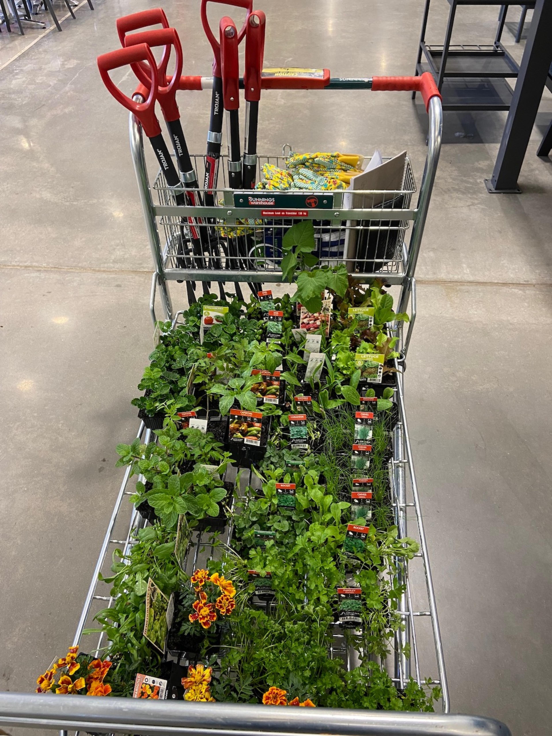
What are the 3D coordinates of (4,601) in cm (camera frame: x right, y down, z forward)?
(-108, 93, 211)

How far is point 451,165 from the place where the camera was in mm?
4340

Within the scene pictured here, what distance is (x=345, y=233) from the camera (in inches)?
73.0

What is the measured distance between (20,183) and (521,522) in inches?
167

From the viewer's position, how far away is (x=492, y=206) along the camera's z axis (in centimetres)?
394

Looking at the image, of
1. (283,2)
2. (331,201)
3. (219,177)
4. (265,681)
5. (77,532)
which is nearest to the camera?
(265,681)

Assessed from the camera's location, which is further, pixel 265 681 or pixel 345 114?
pixel 345 114

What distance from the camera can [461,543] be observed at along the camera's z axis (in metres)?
2.25

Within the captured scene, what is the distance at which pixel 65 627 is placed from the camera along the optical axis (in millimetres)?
2043

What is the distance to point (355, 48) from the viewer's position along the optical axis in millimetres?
5961

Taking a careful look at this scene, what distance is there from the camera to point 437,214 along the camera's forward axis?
388 centimetres

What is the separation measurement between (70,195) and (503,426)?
11.5 ft

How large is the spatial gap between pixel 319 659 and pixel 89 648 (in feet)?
3.75

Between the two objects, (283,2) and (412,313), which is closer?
(412,313)

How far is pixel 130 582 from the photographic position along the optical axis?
1350 mm

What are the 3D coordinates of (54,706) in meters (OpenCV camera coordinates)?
(-0.27, 0.42, 0.66)

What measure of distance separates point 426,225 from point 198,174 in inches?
63.9

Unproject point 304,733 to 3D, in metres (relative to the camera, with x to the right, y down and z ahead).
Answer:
(0.04, 0.45, 0.65)

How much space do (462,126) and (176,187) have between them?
404 cm

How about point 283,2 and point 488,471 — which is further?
point 283,2

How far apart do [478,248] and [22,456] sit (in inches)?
121

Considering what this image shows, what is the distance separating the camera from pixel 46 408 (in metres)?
2.77

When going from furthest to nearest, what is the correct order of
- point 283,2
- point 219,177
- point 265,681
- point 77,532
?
point 283,2 → point 219,177 → point 77,532 → point 265,681
